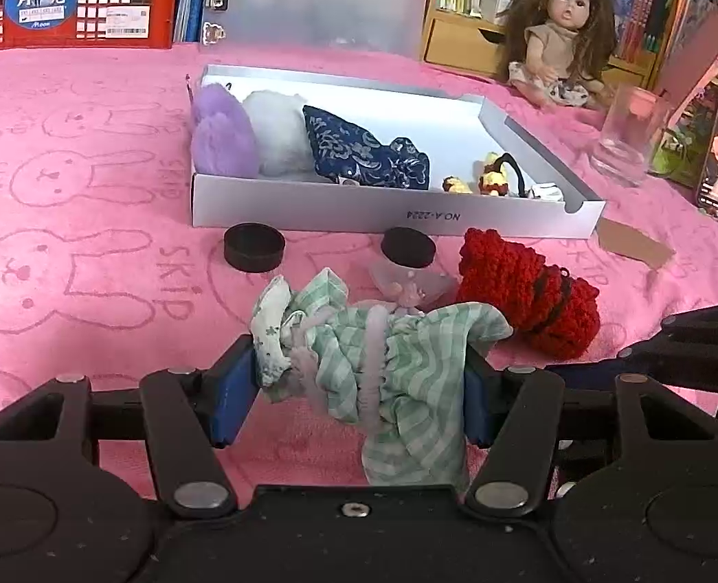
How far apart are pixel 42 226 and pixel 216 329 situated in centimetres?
13.2

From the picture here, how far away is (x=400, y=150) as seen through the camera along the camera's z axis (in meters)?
0.370

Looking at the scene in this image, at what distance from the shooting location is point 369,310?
14.4 centimetres

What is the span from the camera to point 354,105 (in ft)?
1.592

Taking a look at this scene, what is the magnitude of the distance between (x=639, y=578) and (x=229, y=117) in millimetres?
298

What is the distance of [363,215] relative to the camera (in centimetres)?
31.3

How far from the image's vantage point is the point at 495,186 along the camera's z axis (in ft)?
1.235

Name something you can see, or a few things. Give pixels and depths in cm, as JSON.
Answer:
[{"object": "tumbler", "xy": [628, 139], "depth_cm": 51.8}, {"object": "white box", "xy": [391, 216], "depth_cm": 31.8}, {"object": "soft pink terry cloth", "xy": [34, 229], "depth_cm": 25.5}]

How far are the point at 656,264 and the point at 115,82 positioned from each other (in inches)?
21.28

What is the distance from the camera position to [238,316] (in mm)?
247

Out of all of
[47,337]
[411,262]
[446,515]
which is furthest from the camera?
[411,262]

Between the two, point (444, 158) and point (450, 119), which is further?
point (450, 119)

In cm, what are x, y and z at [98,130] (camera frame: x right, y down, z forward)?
(-21.3, -12.6, 36.5)

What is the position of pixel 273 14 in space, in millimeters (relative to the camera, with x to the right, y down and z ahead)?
(-118, -374, 616)

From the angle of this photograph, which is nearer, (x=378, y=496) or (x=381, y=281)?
(x=378, y=496)

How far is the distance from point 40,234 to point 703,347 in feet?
1.123

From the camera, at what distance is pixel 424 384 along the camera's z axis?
0.131 meters

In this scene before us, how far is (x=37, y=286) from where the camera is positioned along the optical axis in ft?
0.740
